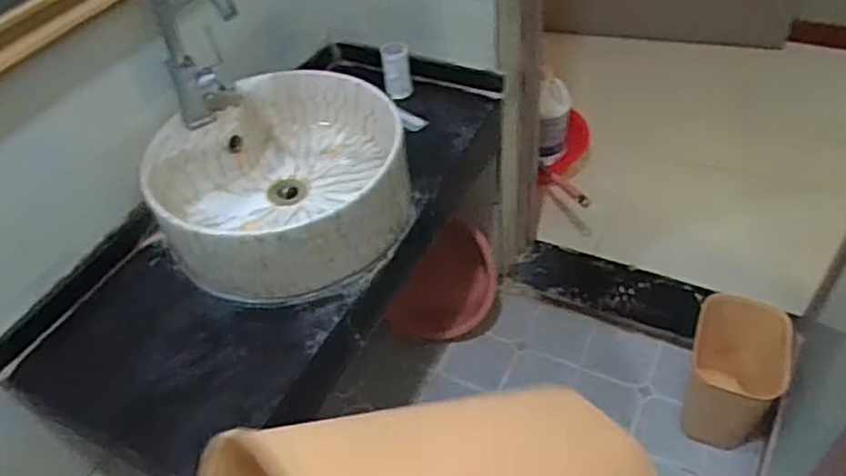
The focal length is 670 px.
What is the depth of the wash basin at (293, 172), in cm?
105.2
